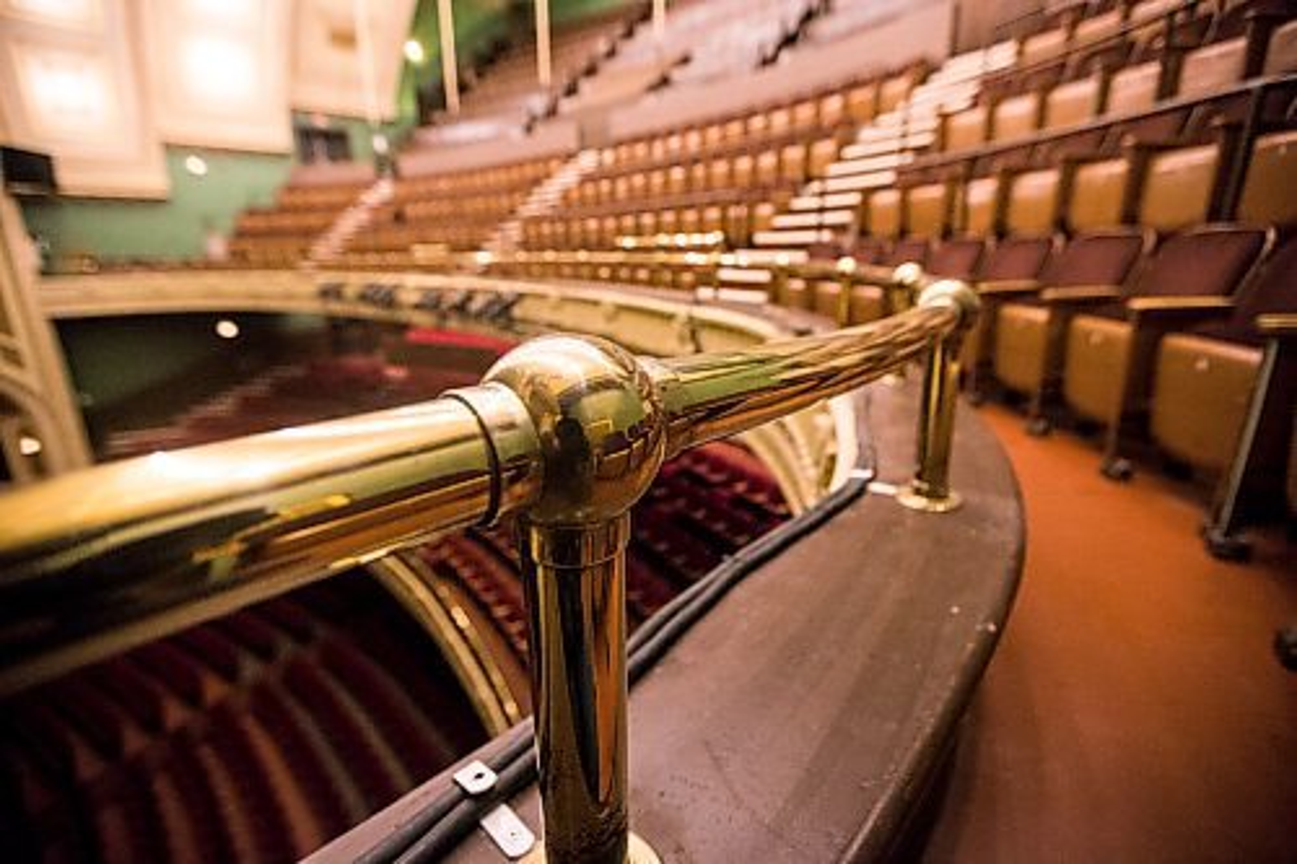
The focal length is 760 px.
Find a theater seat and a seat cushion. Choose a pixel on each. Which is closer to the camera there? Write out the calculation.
Theater seat: pixel (1150, 317), depth ≈ 237.7 cm
Seat cushion: pixel (1202, 398), depth ≈ 213.6 cm
Depths: 213.6 < 237.7
Answer: seat cushion
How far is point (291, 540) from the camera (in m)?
0.643
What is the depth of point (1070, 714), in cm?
139.4
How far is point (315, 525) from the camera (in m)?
0.649
